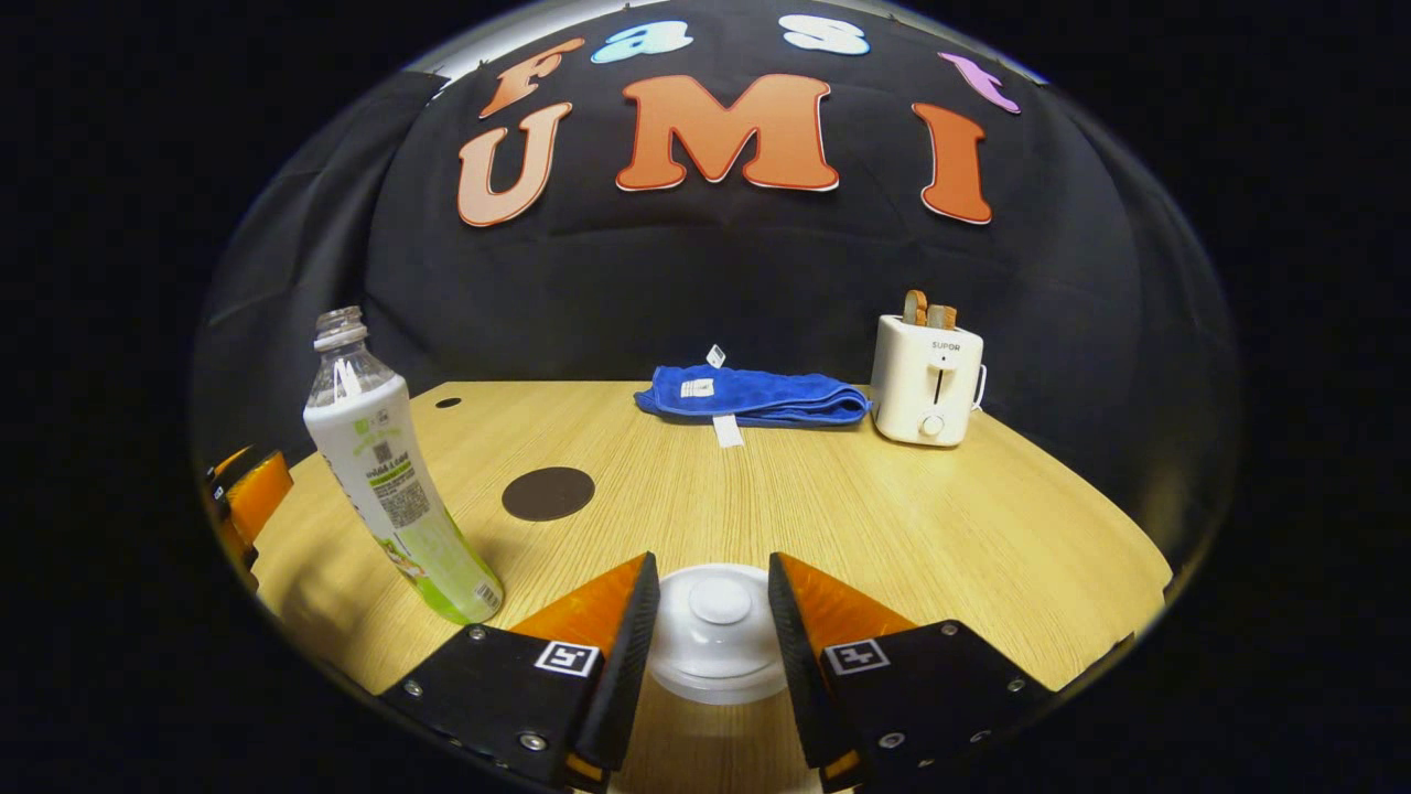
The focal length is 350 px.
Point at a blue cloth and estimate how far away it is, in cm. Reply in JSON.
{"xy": [772, 400], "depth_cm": 52.0}
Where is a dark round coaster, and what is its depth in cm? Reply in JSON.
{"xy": [551, 492], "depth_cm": 31.2}
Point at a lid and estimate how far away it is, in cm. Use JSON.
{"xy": [712, 663], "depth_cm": 10.4}
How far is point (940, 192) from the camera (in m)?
0.46
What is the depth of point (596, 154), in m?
0.47
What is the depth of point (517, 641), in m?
0.06
